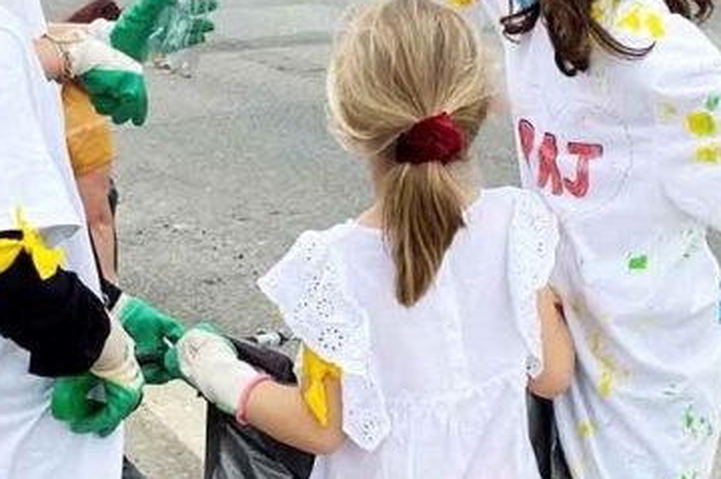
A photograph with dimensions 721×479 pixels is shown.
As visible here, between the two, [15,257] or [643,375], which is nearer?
[15,257]

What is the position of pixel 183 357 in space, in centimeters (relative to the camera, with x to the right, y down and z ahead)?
(-28, 19, 210)

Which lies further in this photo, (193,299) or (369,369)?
(193,299)

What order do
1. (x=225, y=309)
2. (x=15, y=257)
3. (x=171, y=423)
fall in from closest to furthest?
(x=15, y=257)
(x=171, y=423)
(x=225, y=309)

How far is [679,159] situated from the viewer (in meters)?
1.98

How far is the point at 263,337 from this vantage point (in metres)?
2.26

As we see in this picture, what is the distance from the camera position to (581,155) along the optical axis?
206 centimetres

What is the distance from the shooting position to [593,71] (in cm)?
202

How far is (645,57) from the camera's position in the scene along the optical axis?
1.96 metres

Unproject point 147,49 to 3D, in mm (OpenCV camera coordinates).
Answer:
(-469, -419, 2925)

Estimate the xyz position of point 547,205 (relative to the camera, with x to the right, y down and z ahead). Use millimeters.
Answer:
(297, -54, 2126)

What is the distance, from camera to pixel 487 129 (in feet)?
23.9

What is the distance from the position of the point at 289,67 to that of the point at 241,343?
7034 millimetres

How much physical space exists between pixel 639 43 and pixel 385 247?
48 centimetres

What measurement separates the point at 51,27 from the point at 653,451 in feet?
5.23

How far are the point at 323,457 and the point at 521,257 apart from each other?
443mm

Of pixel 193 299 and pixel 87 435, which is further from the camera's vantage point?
pixel 193 299

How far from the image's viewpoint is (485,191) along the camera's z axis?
6.58 ft

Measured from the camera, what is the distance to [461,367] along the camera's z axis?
1.97 m

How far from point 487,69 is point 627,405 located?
56 cm

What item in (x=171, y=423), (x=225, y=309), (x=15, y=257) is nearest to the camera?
(x=15, y=257)

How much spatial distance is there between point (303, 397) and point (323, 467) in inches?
6.5

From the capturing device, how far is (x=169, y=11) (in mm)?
2793
